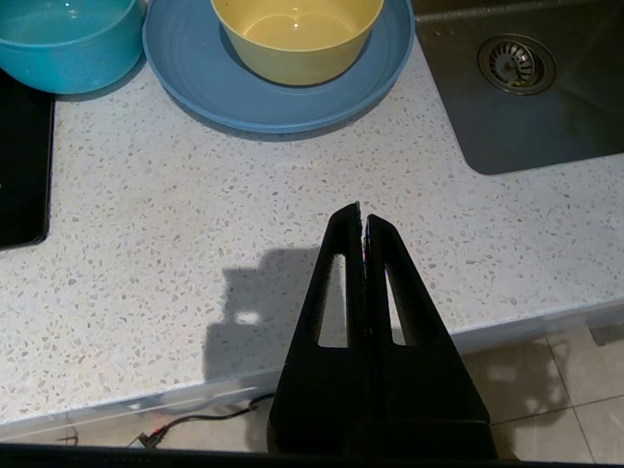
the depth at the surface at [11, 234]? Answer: 26.3 centimeters.
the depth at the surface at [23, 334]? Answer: 24.1 centimeters.
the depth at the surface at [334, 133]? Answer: 30.4 centimeters.
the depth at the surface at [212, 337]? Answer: 24.3 centimeters.
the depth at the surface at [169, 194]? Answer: 28.4 centimeters.
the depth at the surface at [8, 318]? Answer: 24.6 centimeters.
